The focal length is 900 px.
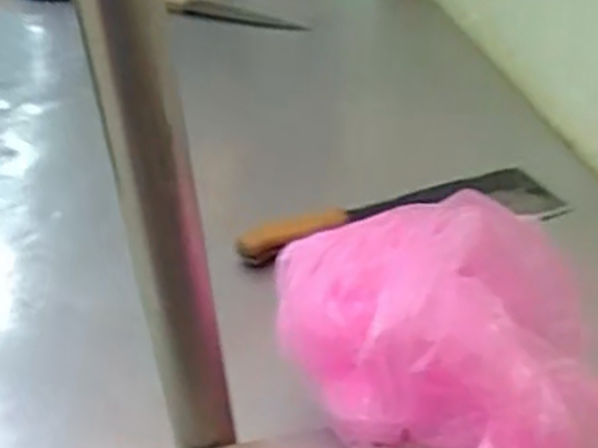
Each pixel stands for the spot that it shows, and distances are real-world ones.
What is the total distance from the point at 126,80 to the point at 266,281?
0.442 metres

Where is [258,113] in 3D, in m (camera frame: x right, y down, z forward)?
(-0.072, -0.192, 1.595)

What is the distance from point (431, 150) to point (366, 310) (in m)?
0.661

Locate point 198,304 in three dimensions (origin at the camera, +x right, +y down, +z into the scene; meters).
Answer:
(-0.072, 0.057, 0.640)

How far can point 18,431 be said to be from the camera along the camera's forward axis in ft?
4.481

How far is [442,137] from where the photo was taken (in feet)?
4.106

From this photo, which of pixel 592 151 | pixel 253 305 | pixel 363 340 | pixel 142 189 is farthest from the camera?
pixel 592 151

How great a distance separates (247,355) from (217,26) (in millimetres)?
810

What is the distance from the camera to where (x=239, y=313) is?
97.9cm

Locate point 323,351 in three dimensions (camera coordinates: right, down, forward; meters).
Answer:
(0.018, 0.096, 0.673)

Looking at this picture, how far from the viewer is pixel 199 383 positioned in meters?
0.666

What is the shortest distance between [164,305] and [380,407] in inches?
6.69

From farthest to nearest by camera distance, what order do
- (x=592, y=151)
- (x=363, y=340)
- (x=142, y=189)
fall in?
(x=592, y=151) → (x=363, y=340) → (x=142, y=189)

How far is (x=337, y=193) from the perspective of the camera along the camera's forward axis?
4.924ft

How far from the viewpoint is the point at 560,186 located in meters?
1.106

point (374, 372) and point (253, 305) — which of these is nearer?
point (374, 372)

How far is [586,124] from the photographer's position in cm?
116.0

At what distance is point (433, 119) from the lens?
1.243 m

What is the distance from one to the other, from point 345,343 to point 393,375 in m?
0.051

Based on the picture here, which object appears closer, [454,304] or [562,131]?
[454,304]

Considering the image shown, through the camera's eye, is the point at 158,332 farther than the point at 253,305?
No

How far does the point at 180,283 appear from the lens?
63.4cm

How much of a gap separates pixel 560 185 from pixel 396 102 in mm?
404
